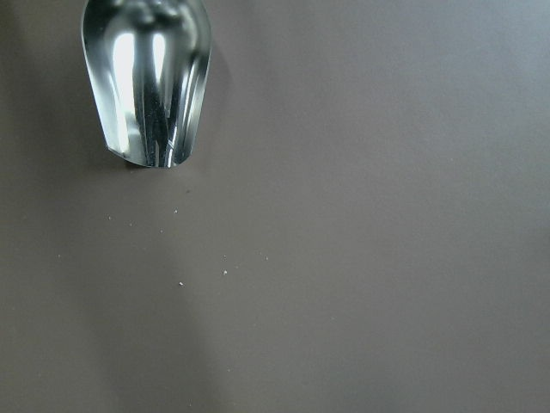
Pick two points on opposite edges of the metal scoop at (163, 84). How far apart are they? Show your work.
Real span ≈ 8.7 cm
Edge pixels: (90, 84), (205, 84)
Span in the image = 205 − 90 = 115 px
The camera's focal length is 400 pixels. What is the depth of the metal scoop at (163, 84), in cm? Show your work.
Depth = focal length × real span ÷ span in the image = 400 × 8.7 ÷ 115 = 30.3 cm
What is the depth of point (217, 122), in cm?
34.2
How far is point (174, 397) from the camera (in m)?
0.35
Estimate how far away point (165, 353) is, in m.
0.35
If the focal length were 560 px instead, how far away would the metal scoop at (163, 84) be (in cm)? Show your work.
Depth = focal length × real span ÷ span in the image = 560 × 8.7 ÷ 115 = 42.4 cm
